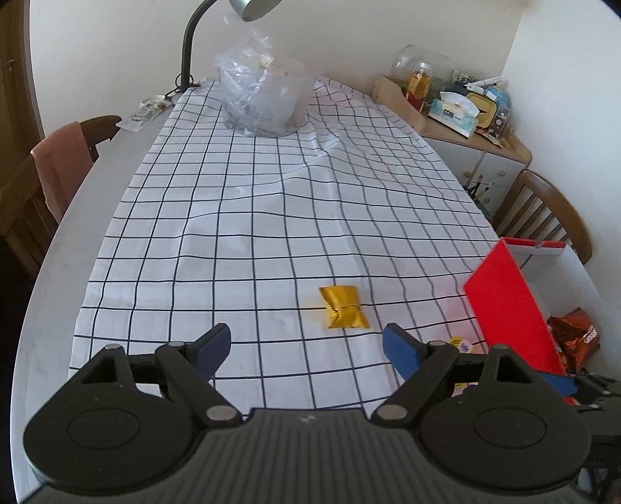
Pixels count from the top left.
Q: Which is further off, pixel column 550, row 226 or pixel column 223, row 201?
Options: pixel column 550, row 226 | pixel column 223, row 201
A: pixel column 550, row 226
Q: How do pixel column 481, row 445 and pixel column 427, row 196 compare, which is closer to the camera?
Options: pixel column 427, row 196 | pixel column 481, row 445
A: pixel column 481, row 445
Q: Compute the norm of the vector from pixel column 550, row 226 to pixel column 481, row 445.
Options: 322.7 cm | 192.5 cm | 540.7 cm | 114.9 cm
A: 114.9 cm
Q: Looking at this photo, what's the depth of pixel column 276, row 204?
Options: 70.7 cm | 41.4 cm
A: 41.4 cm
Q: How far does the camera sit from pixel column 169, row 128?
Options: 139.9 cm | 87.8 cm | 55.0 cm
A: 55.0 cm
